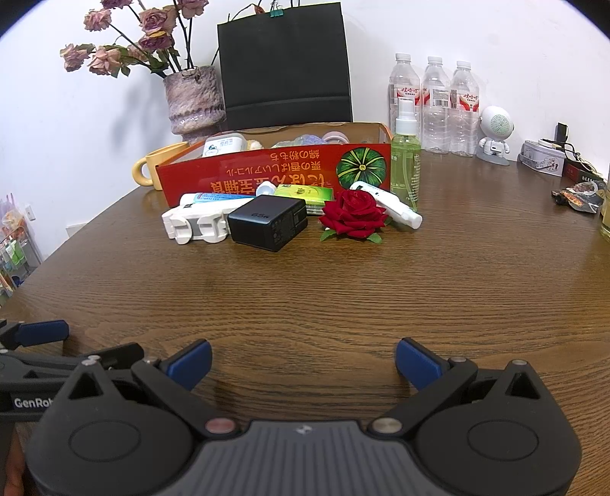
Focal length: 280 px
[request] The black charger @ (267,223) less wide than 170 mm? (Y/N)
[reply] Y.
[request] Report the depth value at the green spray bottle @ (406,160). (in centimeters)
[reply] The green spray bottle @ (406,160) has a depth from the camera of 25.5 cm.
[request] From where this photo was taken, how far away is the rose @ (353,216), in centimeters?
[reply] In this image, the depth of the rose @ (353,216) is roughly 25.0 cm.
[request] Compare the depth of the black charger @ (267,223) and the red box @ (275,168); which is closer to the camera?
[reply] Between the black charger @ (267,223) and the red box @ (275,168), the one more in the foreground is the black charger.
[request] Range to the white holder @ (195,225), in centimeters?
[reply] The white holder @ (195,225) is at a depth of 27.8 cm.
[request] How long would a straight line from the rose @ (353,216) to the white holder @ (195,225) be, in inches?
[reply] As the crow flies, the rose @ (353,216) to the white holder @ (195,225) is 6.3 in.
